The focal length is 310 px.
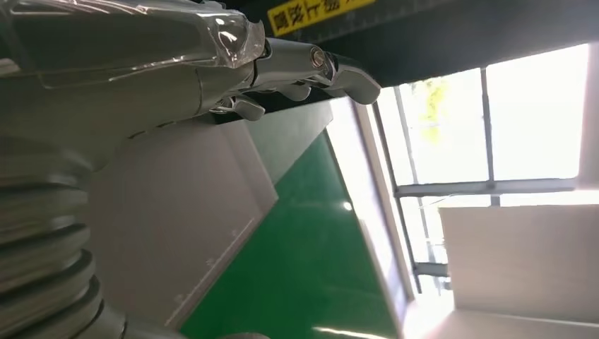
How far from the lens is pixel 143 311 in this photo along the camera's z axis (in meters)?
0.27
